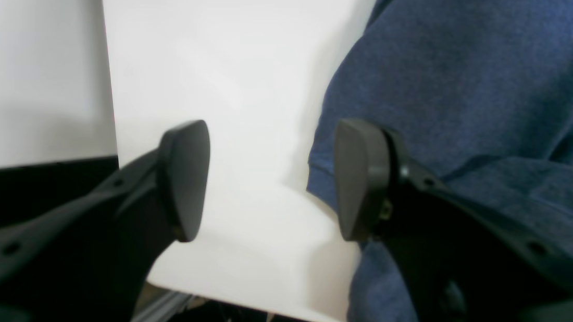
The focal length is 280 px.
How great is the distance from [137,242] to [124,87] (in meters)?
0.325

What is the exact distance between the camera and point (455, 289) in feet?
0.220

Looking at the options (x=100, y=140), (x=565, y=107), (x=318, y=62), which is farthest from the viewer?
(x=100, y=140)

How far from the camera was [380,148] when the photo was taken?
0.081 m

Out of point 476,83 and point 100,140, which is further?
point 100,140

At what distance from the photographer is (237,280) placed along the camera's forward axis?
0.290 meters

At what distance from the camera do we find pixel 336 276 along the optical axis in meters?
0.246

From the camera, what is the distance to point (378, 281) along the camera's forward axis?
0.209 meters

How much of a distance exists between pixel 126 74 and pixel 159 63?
5.5 cm

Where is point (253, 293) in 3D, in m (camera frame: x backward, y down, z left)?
(-0.283, 0.131, 0.033)

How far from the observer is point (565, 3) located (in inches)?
6.38

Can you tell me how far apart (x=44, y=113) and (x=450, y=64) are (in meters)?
0.537

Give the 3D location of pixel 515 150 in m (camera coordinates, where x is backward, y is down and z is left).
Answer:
(-0.187, -0.007, -0.150)

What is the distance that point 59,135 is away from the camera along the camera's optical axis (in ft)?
1.462

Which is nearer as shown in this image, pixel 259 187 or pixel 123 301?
pixel 123 301

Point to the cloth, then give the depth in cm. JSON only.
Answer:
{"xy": [461, 70], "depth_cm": 18.8}

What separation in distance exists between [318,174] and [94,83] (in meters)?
0.427

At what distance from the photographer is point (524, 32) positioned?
0.172m
